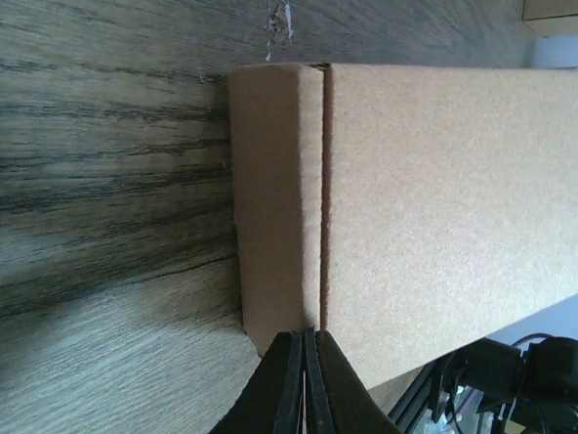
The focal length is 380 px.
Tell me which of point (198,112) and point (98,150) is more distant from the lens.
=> point (198,112)
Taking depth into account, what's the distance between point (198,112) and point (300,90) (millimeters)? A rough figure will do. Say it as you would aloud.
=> forty-one millimetres
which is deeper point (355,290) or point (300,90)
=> point (355,290)
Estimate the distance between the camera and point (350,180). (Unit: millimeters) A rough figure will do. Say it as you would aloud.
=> ninety-four millimetres
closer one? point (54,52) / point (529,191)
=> point (54,52)
